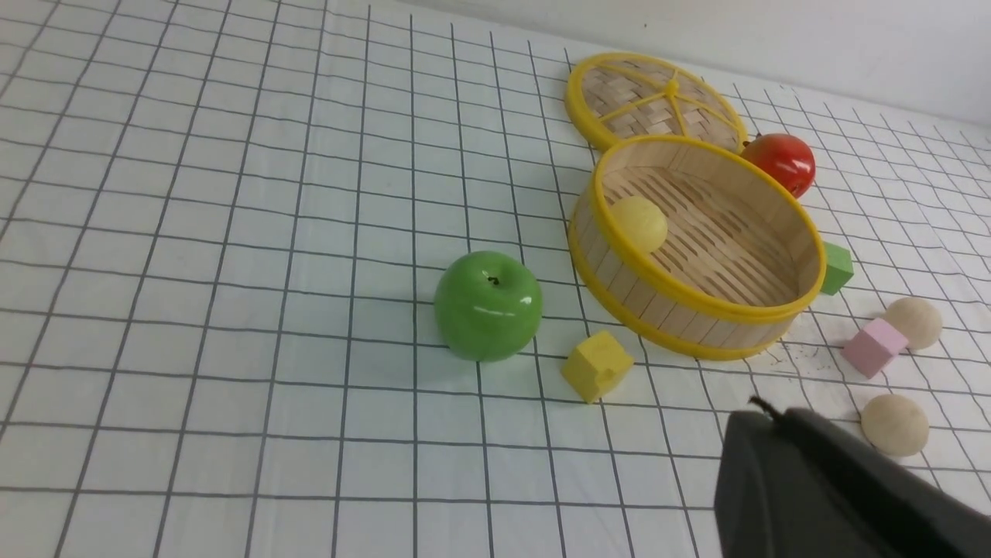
width across the basket at (x=697, y=306):
20.1 cm
